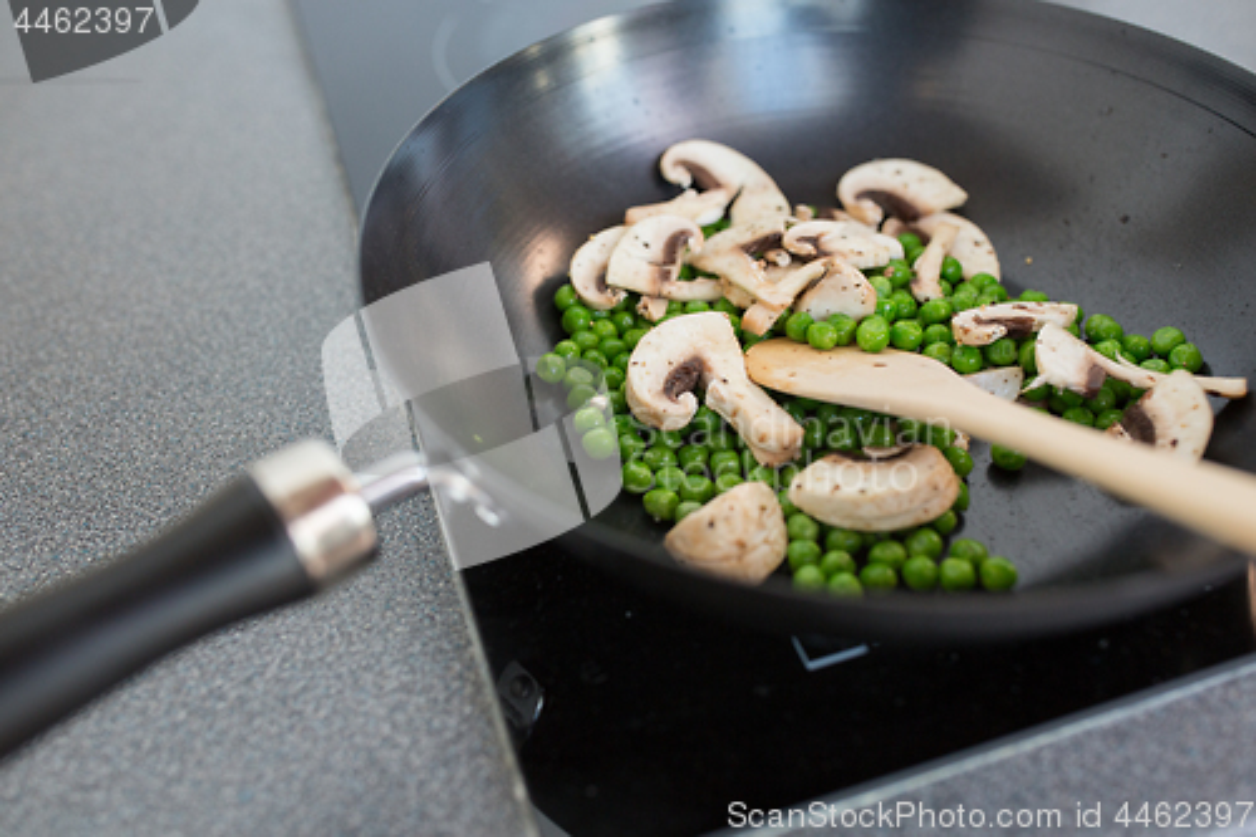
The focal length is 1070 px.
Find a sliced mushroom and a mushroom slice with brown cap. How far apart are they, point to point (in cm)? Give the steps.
Sliced mushroom: at (1096, 368), depth: about 28.0 cm
Mushroom slice with brown cap: at (712, 370), depth: about 28.7 cm
Offset in the image plane: about 10.0 cm
Depth offset = 28.7 - 28.0 = 0.7 cm
Straight-line distance = sqrt(offset in the image plane^2 + depth offset^2) = sqrt(10.0^2 + 0.7^2) = 10.0 cm
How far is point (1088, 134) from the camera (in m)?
0.326
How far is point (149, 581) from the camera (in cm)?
16.4
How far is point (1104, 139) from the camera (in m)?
0.323
